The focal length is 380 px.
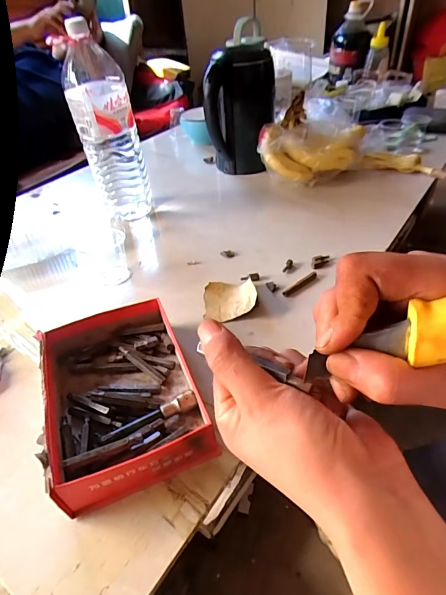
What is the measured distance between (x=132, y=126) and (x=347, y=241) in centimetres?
42.8

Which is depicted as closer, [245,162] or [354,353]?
[354,353]

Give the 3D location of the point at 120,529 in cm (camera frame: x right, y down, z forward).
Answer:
(-9.1, 20.7, 33.7)

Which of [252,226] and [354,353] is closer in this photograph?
[354,353]

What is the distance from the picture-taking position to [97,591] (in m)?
0.305

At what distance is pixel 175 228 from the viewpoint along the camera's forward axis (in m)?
0.729

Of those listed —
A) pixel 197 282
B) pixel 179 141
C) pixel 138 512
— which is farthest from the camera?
pixel 179 141

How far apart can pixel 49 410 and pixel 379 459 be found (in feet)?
1.022

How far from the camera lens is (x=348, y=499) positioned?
0.548 feet

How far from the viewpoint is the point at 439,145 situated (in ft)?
3.056

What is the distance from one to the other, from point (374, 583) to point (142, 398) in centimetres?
29.1

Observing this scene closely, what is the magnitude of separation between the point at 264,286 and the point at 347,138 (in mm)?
418

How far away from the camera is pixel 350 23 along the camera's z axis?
1.192m

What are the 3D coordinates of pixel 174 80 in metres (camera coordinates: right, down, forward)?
(-0.207, -0.922, 1.612)

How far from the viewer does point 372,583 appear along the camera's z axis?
159 mm

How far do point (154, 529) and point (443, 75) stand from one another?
2405mm

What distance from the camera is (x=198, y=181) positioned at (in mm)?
953

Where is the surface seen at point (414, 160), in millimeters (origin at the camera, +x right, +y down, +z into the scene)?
(419, -300, 829)

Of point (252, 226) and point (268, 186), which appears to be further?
point (268, 186)

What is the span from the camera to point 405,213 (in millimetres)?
704

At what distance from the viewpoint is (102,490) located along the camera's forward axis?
1.119 ft

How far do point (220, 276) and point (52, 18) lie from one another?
1233 millimetres

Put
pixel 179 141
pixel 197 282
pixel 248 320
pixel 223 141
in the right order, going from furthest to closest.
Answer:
pixel 179 141, pixel 223 141, pixel 197 282, pixel 248 320
